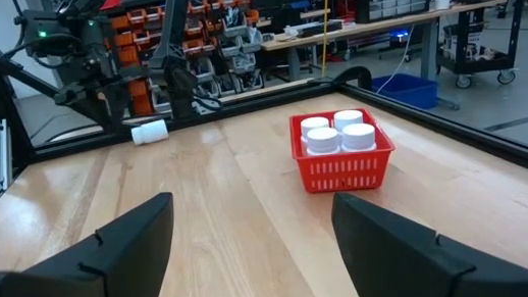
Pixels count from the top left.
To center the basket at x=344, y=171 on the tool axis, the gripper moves 13.8 cm to the right and 10.8 cm down.
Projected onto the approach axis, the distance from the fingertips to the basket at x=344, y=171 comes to 26.3 cm.
